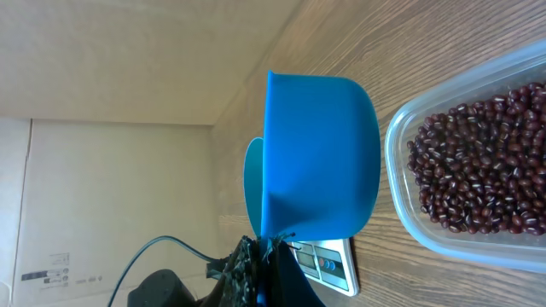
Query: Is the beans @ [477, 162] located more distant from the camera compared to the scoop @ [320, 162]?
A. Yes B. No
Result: A. Yes
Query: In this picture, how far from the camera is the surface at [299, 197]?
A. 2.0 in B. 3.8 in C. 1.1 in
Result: B. 3.8 in
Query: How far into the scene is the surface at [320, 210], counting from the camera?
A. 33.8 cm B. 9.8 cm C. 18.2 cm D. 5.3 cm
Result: B. 9.8 cm
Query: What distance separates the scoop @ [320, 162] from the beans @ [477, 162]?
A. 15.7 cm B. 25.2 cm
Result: A. 15.7 cm
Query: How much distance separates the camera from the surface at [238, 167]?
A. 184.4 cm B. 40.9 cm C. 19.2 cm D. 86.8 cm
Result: D. 86.8 cm
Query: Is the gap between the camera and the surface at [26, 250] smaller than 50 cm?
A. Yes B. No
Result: B. No
